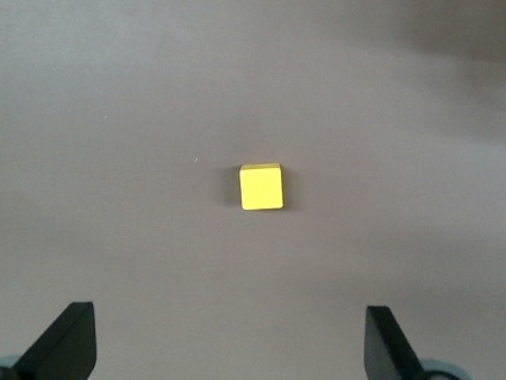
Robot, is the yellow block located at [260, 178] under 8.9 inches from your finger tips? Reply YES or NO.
NO.
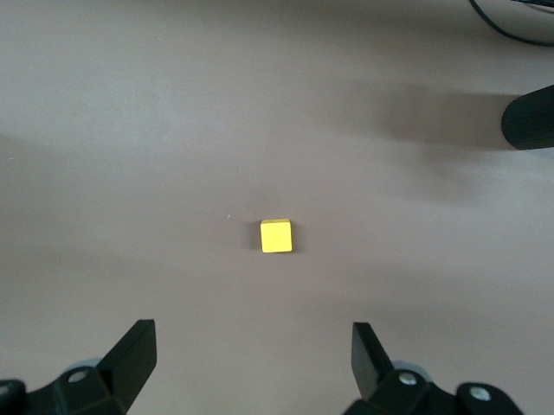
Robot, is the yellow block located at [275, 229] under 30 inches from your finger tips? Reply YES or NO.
YES.
